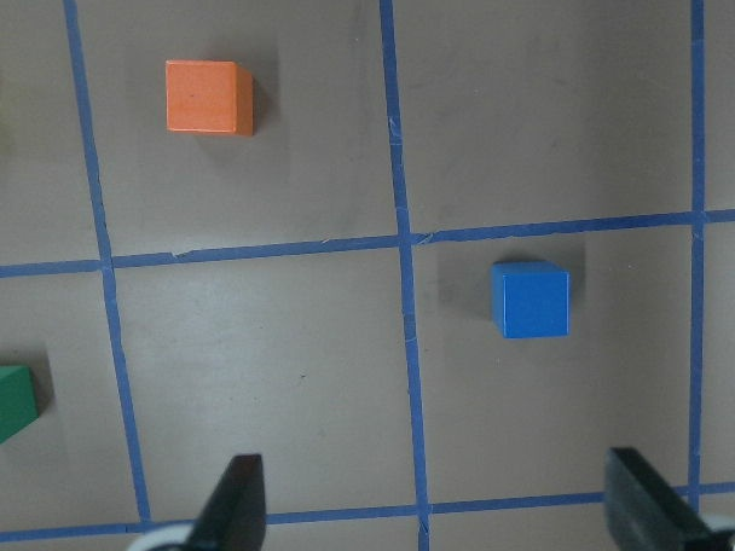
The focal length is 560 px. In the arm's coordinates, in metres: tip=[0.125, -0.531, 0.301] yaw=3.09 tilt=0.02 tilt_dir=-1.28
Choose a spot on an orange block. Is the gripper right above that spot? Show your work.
Orange block: pixel (208, 92)
Going straight down, the gripper lands at: (407, 297)
Offset right in the image ≈ -0.137 m
Offset up in the image ≈ 0.158 m
Image right, in the arm's axes = (cos(yaw), sin(yaw)) = (cos(3.09), sin(3.09)) = (-0.999, 0.052)
Image up, in the arm's axes = (-sin(yaw), cos(yaw)) = (-0.052, -0.999)
Move = offset right × image right + offset up × image up = -0.137 × (-0.999, 0.052) + 0.158 × (-0.052, -0.999) = (0.129, -0.165) m
Goal = tip + move = (0.125, -0.531) + (0.129, -0.165) = (0.254, -0.696) m
Length of the move = √(0.129² + (-0.165)²) = 0.209 m
Lined up (within 0.02 m)? 0.209 ≥ 0.02, so no
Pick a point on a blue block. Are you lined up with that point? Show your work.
Blue block: pixel (530, 291)
Going straight down, the gripper lands at: (407, 297)
Offset right in the image ≈ 0.089 m
Offset up in the image ≈ 0.011 m
Image right, in the arm's axes = (cos(yaw), sin(yaw)) = (cos(3.09), sin(3.09)) = (-0.999, 0.052)
Image up, in the arm's axes = (-sin(yaw), cos(yaw)) = (-0.052, -0.999)
Move = offset right × image right + offset up × image up = 0.089 × (-0.999, 0.052) + 0.011 × (-0.052, -0.999) = (-0.089, -0.006) m
Goal = tip + move = (0.125, -0.531) + (-0.089, -0.006) = (0.036, -0.537) m
Length of the move = √((-0.089)² + (-0.006)²) = 0.089 m
Lined up (within 0.02 m)? 0.089 ≥ 0.02, so no
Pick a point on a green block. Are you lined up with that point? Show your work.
Green block: pixel (17, 396)
Going straight down, the gripper lands at: (407, 297)
Offset right in the image ≈ -0.325 m
Offset up in the image ≈ -0.074 m
Image right, in the arm's axes = (cos(yaw), sin(yaw)) = (cos(3.09), sin(3.09)) = (-0.999, 0.052)
Image up, in the arm's axes = (-sin(yaw), cos(yaw)) = (-0.052, -0.999)
Move = offset right × image right + offset up × image up = -0.325 × (-0.999, 0.052) + (-0.074) × (-0.052, -0.999) = (0.329, 0.057) m
Goal = tip + move = (0.125, -0.531) + (0.329, 0.057) = (0.454, -0.474) m
Length of the move = √(0.329² + 0.057²) = 0.334 m
Lined up (within 0.02 m)? 0.334 ≥ 0.02, so no
